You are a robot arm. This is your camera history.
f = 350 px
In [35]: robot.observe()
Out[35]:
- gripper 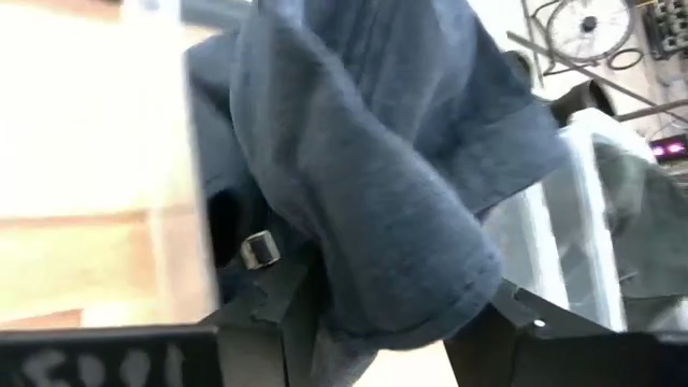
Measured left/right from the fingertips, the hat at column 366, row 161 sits 0.6cm left.
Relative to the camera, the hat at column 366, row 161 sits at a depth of 7.5cm.
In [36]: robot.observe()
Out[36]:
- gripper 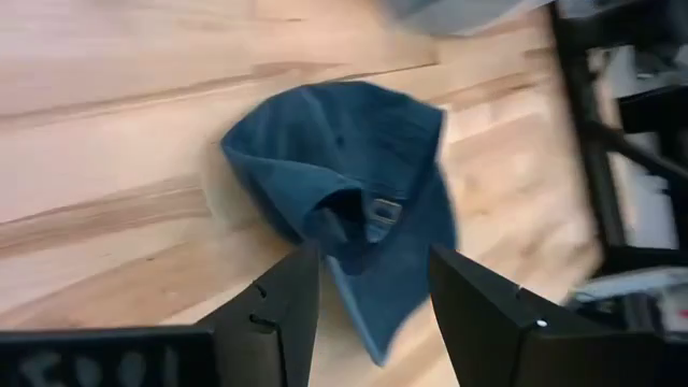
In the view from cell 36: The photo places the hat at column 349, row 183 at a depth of 22.0cm.
